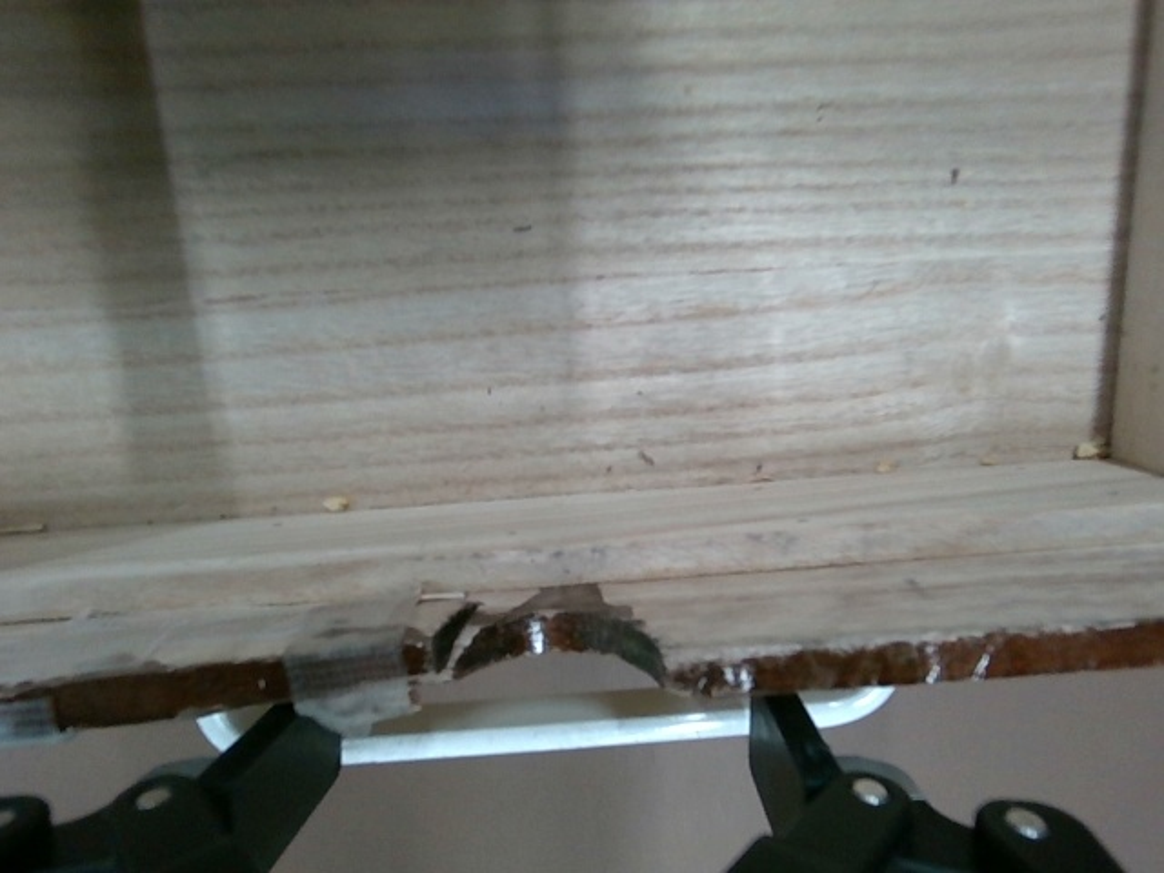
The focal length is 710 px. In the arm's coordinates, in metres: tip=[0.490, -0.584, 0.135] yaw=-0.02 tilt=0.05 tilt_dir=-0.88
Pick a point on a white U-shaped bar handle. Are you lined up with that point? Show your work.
White U-shaped bar handle: at (546, 722)
Where the gripper would land: (548, 633)
Error right in the image ≈ 0.000 m
Error up in the image ≈ -0.008 m
Image right, in the arm's axes = (cos(yaw), sin(yaw)) = (cos(-0.02), sin(-0.02)) = (1.000, -0.020)
Image up, in the arm's axes = (-sin(yaw), cos(yaw)) = (0.020, 1.000)
Move = error right × image right + error up × image up = 0.000 × (1.000, -0.020) + (-0.008) × (0.020, 1.000) = (0.000, -0.008) m
Target = tip + move = (0.490, -0.584) + (0.000, -0.008) = (0.490, -0.592) m
Length of the move = √(0.000² + (-0.008)²) = 0.008 m
Lined up (within 0.02 m)? 0.008 < 0.02, so yes
